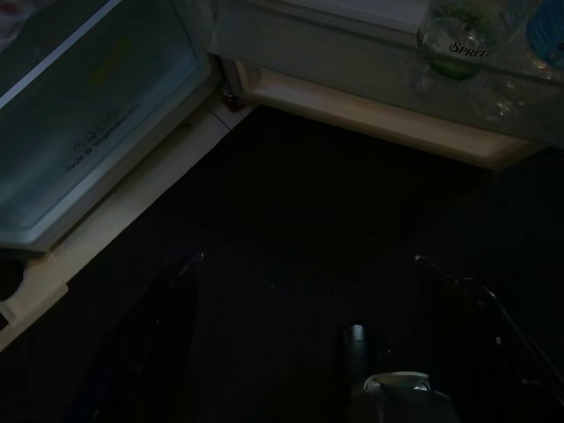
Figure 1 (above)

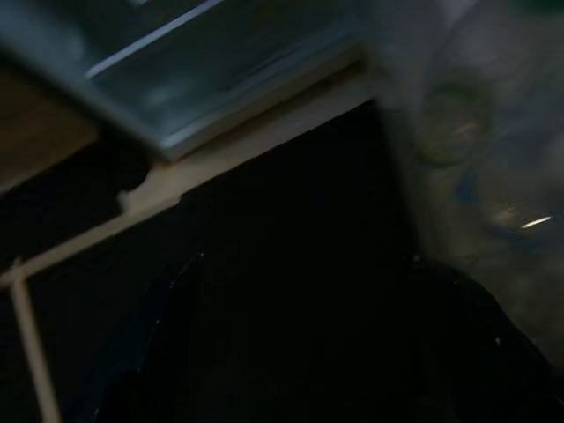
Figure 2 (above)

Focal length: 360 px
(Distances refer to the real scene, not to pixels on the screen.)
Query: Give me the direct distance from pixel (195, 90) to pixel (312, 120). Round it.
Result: 21 centimetres
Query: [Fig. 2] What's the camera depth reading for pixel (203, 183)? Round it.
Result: 67 centimetres
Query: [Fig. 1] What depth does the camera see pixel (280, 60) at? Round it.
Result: 35 centimetres
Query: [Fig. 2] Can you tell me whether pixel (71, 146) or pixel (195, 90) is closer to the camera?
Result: pixel (195, 90)
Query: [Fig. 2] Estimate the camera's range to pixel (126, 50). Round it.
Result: 46 centimetres
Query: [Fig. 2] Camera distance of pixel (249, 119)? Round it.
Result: 67 centimetres
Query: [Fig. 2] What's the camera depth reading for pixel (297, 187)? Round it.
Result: 64 centimetres
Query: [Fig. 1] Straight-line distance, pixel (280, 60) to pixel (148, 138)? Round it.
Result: 34 centimetres
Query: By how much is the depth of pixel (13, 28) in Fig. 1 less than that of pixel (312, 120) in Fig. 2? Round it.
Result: 27 centimetres
